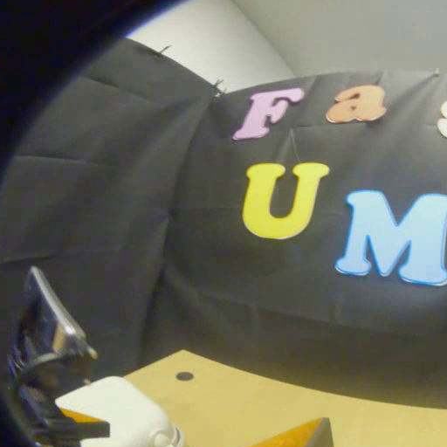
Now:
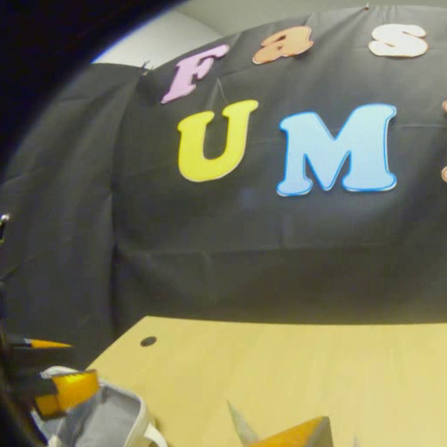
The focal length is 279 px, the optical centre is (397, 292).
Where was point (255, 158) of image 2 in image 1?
[319, 227]
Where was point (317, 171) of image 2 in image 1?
[377, 255]
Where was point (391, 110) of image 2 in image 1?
out of view
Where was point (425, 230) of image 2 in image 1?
out of view
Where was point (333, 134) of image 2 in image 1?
[397, 220]
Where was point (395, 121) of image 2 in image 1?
out of view
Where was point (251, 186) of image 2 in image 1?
[311, 254]
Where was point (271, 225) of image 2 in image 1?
[324, 297]
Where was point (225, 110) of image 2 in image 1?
[296, 168]
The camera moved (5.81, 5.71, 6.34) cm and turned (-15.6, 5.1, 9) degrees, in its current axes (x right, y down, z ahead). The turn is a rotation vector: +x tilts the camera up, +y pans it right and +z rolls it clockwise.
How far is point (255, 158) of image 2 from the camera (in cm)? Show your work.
In image 1: (319, 227)
Lens distortion: too large to triangulate
Depth by eye ≈ 68.4 cm
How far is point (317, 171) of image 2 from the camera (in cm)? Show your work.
In image 1: (377, 255)
Lens distortion: too large to triangulate
Depth by eye ≈ 71.5 cm
